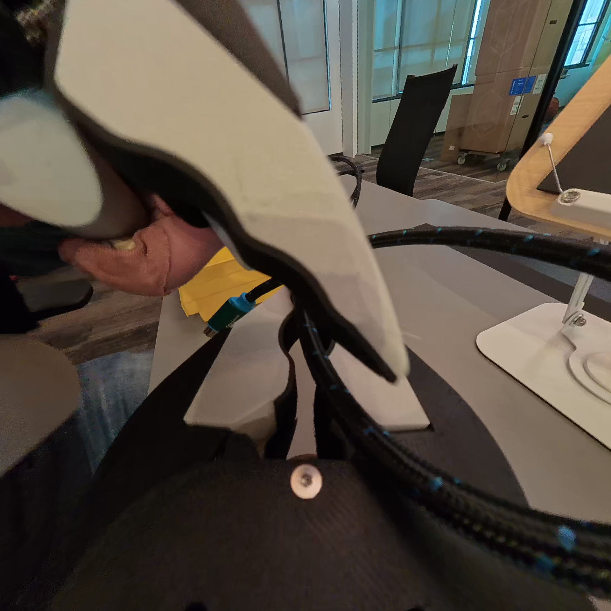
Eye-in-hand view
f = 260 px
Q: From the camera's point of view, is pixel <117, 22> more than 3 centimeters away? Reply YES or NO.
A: YES
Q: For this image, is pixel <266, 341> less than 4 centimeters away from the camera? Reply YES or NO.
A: NO
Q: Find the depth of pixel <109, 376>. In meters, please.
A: 0.375 meters
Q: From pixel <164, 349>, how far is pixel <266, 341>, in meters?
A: 0.366 meters
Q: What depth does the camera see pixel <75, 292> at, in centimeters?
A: 40.7 centimeters
